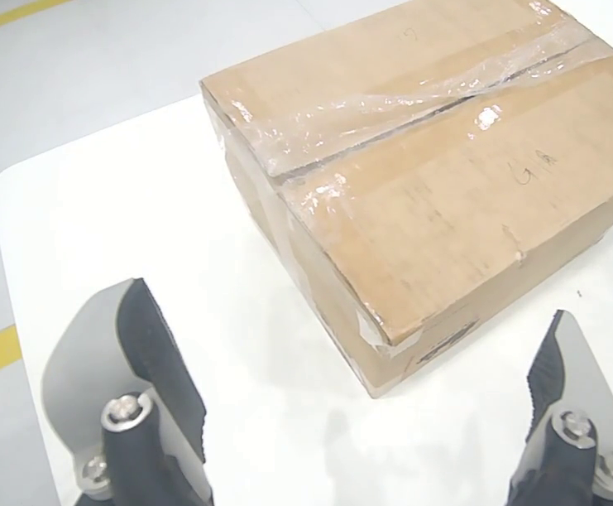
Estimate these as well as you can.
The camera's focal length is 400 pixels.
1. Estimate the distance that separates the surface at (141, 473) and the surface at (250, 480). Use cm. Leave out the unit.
28.4
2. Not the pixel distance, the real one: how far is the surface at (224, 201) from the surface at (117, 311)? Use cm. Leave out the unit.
36.9
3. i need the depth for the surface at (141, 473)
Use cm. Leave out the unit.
6.9
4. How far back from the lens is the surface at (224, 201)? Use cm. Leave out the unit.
45.8
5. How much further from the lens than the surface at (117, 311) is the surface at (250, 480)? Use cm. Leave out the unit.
21.4
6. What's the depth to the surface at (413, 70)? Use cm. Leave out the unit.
29.4
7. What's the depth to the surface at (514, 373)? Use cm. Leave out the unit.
33.0
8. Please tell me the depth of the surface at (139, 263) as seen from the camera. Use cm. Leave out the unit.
42.6
